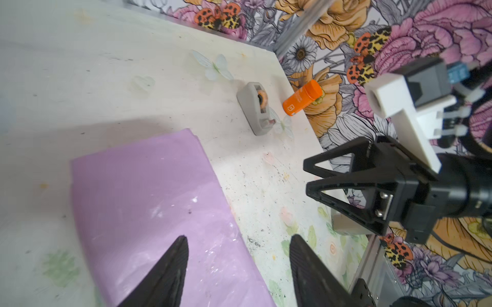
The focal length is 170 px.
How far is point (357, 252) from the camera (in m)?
0.491
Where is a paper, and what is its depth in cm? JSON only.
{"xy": [149, 199], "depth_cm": 17.6}
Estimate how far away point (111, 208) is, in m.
0.157
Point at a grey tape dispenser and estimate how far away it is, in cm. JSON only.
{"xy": [255, 109], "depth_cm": 41.1}
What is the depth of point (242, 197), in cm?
33.7
